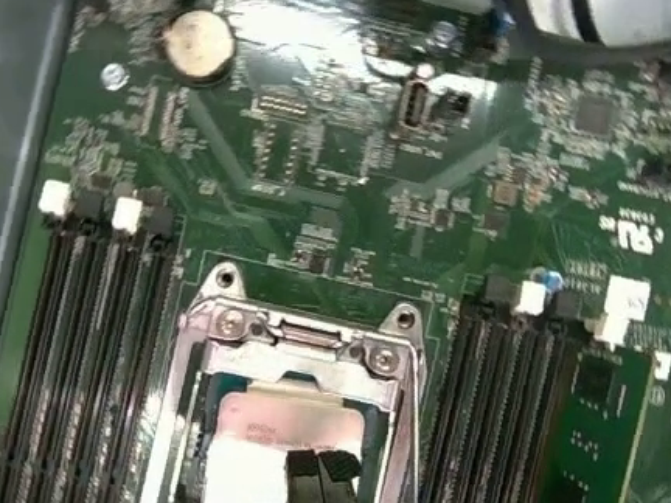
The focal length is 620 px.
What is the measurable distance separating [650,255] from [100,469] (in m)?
0.180

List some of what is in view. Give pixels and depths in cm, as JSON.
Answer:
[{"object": "green card", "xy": [597, 460], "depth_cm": 17.1}, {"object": "cpu cover", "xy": [294, 337], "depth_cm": 18.1}]

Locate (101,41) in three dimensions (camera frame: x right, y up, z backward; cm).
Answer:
(-7.1, 6.4, -18.0)

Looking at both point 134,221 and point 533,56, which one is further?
point 533,56

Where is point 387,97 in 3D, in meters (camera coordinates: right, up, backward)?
(0.016, 0.047, -0.190)

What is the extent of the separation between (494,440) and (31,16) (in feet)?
0.590

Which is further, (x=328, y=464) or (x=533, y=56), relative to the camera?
(x=533, y=56)

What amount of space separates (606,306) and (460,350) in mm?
48

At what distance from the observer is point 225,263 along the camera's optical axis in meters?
0.183

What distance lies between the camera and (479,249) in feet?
0.632

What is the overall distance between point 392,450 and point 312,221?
0.073 m

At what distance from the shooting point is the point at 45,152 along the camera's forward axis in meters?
0.178

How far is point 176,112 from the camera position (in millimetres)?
183

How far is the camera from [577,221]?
19.6cm

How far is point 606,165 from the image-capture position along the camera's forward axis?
0.646 feet

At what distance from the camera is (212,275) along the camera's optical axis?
18.3 cm

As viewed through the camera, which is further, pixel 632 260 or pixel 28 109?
pixel 632 260

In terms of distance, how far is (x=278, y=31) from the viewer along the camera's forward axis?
18.6 cm
